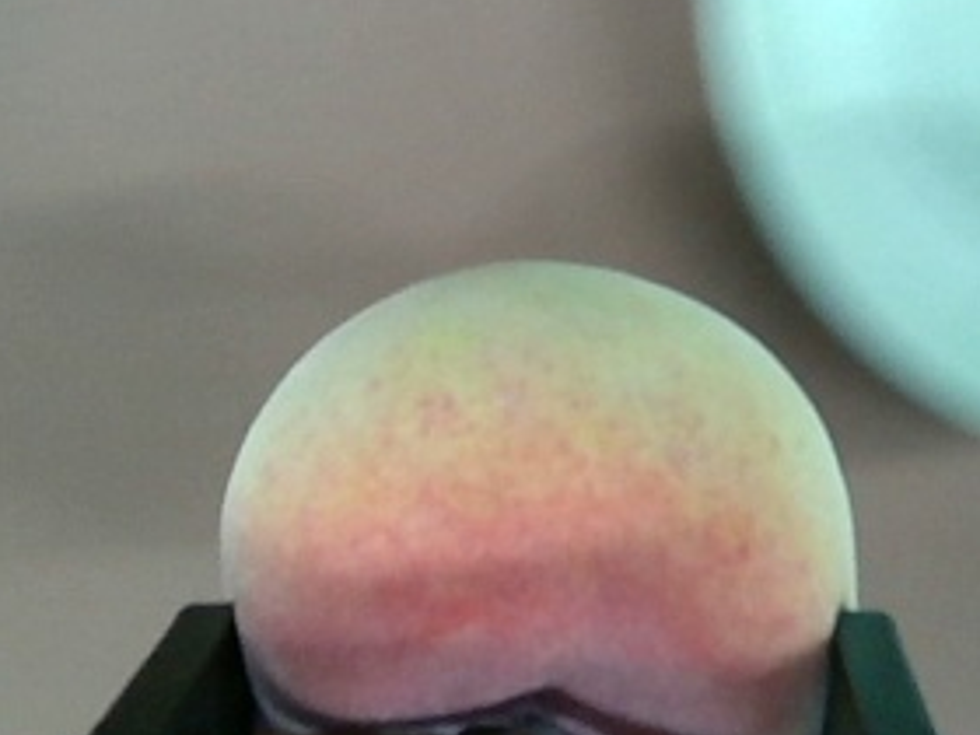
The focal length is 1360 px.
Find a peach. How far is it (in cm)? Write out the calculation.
Position in the image: (537, 484)
Endpoints: (239, 626), (831, 626)
Span in pixels = 831 - 239 = 592 px
Physical span ~ 6.4 cm
Depth = focal length * physical span / span in pixels = 1360 * 6.4 / 592 = 14.7 cm
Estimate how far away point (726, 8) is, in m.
0.248
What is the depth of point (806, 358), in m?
0.297
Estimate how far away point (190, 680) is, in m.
0.137
